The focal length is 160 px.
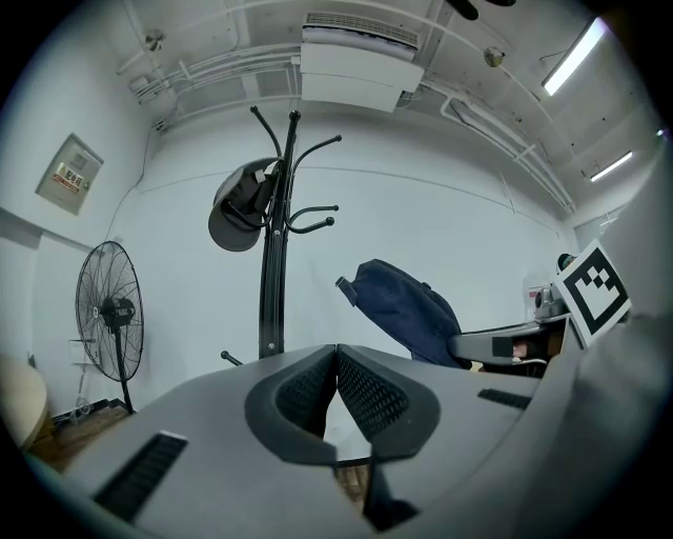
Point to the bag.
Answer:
(405, 311)

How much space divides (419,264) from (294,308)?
2.828 feet

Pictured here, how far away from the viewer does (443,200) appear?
3.896ft

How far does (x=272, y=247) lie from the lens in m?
0.349

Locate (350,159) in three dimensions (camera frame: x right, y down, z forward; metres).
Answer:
(0.119, -0.907, 1.173)

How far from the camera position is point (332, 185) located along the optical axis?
1.095 meters

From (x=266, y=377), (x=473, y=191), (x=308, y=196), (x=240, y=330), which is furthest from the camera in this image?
(x=473, y=191)

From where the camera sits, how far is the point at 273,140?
0.384 meters

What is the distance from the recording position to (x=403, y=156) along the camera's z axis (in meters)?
1.251

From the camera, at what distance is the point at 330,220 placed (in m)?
0.362

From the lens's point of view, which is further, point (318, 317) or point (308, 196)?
point (308, 196)

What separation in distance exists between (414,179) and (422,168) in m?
0.200

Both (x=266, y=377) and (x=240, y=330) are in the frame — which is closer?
(x=266, y=377)

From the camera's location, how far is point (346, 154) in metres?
1.183

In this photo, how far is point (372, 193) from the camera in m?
1.117

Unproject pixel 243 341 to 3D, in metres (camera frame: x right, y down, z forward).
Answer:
(-0.536, 0.425, 0.793)

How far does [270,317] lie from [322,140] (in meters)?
1.535

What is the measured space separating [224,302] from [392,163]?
166.9 centimetres
